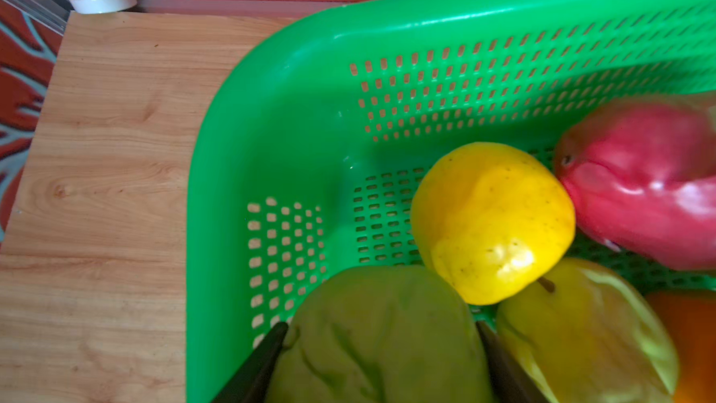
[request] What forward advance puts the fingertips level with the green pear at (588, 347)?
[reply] 0.8 centimeters
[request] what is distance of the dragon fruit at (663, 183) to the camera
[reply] 11.0 centimeters
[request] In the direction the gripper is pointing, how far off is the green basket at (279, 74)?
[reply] 6.2 centimeters
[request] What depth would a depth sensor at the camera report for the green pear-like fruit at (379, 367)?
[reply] 6.2 centimeters
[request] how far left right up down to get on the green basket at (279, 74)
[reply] 4.1 centimeters to the left, then 7.4 centimeters up
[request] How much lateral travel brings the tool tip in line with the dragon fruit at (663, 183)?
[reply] 11.8 centimeters to the right
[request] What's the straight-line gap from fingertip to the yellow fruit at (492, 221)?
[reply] 6.3 centimeters
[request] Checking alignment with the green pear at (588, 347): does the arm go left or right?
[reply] right
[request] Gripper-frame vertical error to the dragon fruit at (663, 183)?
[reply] 3.7 centimeters up
